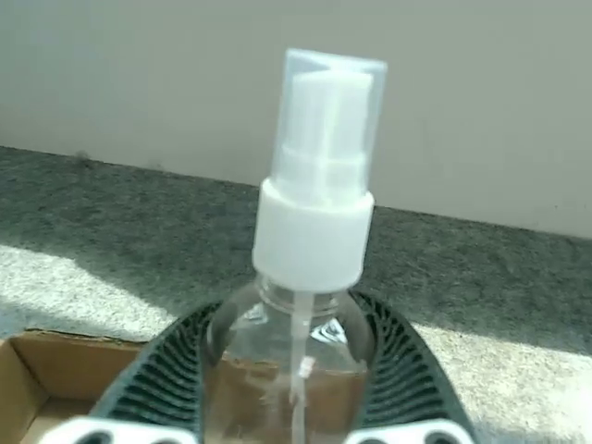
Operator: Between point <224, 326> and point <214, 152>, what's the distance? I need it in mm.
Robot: 226
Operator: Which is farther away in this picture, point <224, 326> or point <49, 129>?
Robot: point <49, 129>
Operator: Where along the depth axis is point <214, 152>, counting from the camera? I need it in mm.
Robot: 308
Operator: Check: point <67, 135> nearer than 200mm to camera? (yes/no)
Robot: No
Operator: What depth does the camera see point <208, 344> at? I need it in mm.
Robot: 98
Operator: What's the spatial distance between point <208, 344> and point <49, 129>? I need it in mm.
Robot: 304
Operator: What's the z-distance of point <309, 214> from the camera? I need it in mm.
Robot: 87
